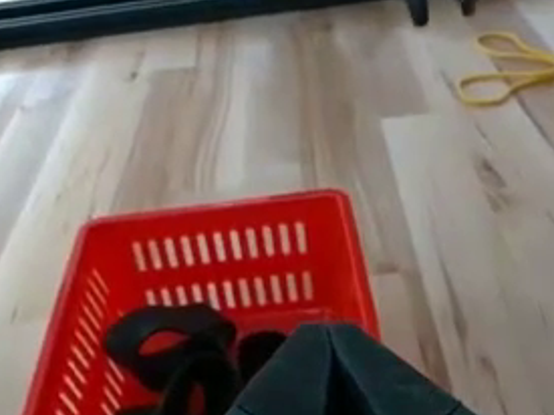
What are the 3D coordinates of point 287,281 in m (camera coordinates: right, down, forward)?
(0.004, 0.033, 0.287)

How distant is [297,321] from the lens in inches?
11.34

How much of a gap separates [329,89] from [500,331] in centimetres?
24.0

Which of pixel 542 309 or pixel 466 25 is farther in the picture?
pixel 466 25

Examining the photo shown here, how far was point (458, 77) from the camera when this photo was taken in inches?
17.96

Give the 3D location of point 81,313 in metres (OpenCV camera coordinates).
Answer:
(-0.075, 0.040, 0.246)

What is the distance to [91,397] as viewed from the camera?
23.4 cm

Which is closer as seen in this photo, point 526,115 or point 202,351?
point 202,351

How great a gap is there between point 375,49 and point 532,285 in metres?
0.269

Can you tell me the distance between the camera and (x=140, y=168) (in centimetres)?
41.3

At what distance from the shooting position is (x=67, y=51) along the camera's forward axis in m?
0.583

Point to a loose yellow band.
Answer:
(550, 73)

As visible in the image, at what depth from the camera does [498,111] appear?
1.356 feet

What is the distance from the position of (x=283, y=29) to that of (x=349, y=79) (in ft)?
0.375

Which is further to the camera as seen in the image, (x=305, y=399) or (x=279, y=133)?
(x=279, y=133)

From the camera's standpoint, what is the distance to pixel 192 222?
0.274 meters

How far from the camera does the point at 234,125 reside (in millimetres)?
441

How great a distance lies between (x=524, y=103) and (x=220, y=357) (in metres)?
0.279
